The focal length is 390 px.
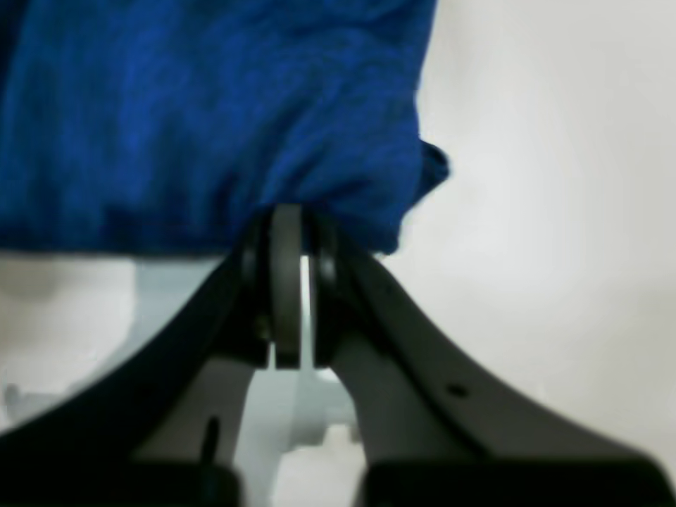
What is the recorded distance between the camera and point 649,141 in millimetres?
159

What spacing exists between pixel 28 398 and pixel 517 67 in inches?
9.03

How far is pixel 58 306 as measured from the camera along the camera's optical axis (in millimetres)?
143

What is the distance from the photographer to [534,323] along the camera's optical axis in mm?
164

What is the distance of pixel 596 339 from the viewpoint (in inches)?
6.61

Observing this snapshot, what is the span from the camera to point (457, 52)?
0.15m

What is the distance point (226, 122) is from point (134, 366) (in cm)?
9.0

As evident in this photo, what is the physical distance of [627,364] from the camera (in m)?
0.17

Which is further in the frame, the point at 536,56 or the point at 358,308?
the point at 536,56

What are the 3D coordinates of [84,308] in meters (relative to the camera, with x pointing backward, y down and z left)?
(-0.144, 0.021, 0.098)

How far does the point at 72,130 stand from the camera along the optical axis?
0.12 m

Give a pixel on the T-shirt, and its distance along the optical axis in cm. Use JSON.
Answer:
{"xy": [155, 119], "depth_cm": 12.5}

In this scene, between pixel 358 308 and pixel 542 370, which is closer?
pixel 358 308

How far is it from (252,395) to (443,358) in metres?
0.11

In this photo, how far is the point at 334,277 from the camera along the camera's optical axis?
90 millimetres

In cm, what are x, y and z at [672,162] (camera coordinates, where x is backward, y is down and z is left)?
(-16.1, -3.7, -13.7)

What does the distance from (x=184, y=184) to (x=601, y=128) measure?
16.1 centimetres
